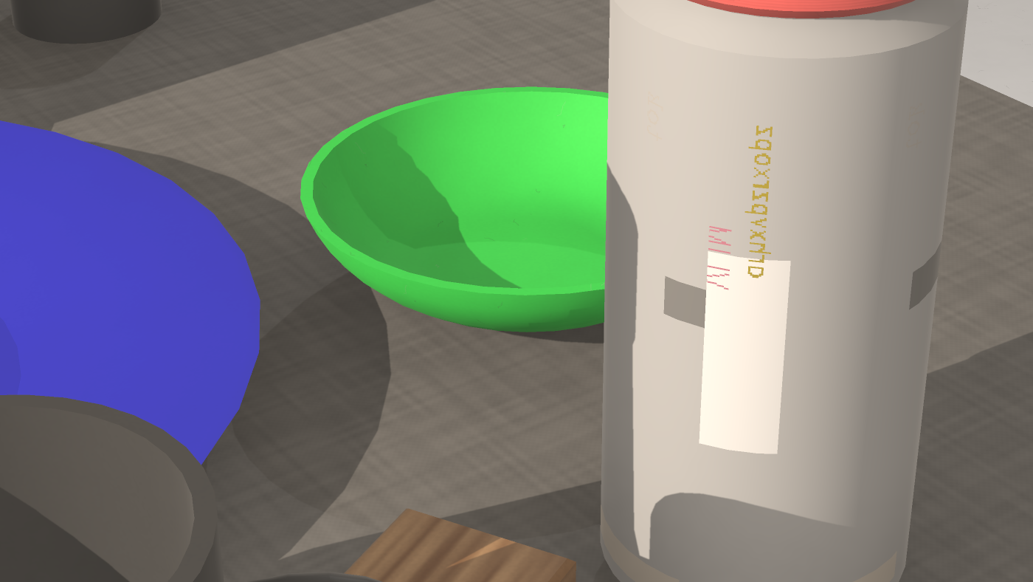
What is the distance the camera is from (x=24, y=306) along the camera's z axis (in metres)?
0.491

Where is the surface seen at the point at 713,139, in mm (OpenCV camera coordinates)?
(32, -25, 335)

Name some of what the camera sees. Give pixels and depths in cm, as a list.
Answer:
- bowl (473, 206): 53.7 cm

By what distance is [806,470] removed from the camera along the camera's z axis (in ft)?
1.194

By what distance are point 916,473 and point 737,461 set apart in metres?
0.088

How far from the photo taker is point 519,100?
1.798 ft

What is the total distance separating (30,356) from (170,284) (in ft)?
0.120

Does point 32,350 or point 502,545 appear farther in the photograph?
point 32,350

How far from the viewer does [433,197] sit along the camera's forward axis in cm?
53.6

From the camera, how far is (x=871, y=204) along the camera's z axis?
1.115 feet

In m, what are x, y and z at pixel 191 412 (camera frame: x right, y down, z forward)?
(-0.069, 0.026, 0.431)

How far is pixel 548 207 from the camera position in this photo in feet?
1.763

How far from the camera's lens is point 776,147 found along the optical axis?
13.06 inches

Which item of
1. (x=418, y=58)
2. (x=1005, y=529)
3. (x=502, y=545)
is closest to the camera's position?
(x=502, y=545)

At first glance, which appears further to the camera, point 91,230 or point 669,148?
point 91,230

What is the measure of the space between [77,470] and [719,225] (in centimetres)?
11.5

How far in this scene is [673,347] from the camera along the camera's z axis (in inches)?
14.12

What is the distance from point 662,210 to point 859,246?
0.111 feet
